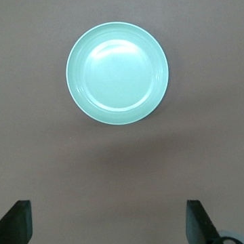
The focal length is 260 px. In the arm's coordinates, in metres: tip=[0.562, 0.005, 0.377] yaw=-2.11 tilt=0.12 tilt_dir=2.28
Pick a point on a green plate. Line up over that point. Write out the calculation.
Green plate: pixel (118, 73)
Where the gripper would land: (128, 99)
Gap right in the image ≈ -0.020 m
Gap up in the image ≈ 0.052 m
Image right, in the arm's axes = (cos(yaw), sin(yaw)) = (cos(-2.11), sin(-2.11)) = (-0.513, -0.858)
Image up, in the arm's axes = (-sin(yaw), cos(yaw)) = (0.858, -0.513)
Move = gap right · image right + gap up · image up = -0.020 · (-0.513, -0.858) + 0.052 · (0.858, -0.513) = (0.055, -0.010) m
Goal = tip + move = (0.562, 0.005) + (0.055, -0.010) = (0.617, -0.005) m
Distance to move = √(0.055² + (-0.010)²) = 0.056 m
Lined up to begin with (within 0.02 m)? 0.056 ≥ 0.02, so no
